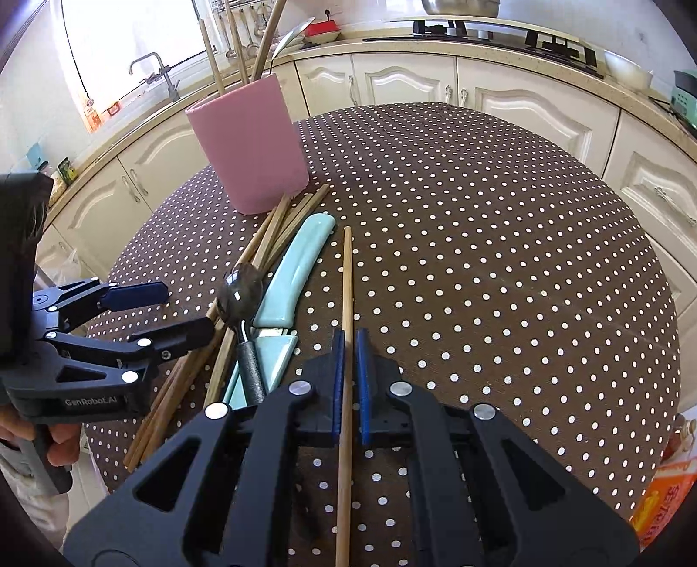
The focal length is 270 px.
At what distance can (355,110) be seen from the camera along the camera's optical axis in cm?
36.8

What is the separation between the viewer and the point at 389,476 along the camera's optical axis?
0.313 ft

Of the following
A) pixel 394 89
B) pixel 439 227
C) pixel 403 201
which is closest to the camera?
pixel 439 227

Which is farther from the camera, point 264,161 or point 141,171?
point 141,171

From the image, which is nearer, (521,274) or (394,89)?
(521,274)

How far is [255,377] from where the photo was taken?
125 millimetres

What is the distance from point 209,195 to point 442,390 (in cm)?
30.3

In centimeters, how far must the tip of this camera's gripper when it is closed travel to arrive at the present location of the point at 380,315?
2.7

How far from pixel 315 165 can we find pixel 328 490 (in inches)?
10.85

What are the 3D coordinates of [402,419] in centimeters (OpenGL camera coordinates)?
(1.6, -4.4, -7.0)

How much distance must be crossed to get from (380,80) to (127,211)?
110.6cm

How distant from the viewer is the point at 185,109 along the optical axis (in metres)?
0.78

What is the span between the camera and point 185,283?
0.627ft

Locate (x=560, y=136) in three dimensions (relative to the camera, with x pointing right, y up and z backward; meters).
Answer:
(0.466, 0.294, -0.400)

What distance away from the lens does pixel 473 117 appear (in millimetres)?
296

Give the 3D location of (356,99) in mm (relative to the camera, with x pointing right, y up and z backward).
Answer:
(25, 630, -853)

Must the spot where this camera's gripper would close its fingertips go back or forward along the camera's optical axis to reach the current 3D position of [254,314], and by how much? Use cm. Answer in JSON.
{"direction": "forward", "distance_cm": 2.4}

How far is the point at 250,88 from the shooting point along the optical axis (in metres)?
0.15

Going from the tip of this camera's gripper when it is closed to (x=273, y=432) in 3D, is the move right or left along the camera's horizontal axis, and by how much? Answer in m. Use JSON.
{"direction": "left", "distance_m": 0.021}

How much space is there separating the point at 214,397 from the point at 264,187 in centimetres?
16.6

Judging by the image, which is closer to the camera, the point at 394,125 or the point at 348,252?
the point at 348,252

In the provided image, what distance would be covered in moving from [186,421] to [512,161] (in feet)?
1.13

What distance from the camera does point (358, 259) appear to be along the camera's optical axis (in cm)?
17.5

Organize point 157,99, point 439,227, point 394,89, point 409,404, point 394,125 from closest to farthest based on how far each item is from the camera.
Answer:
point 409,404
point 439,227
point 394,125
point 394,89
point 157,99

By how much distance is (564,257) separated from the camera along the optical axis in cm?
14.3

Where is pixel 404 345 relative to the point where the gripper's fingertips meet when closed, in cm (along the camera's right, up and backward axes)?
(2.8, -0.3, -0.6)

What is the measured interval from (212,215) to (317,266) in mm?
144
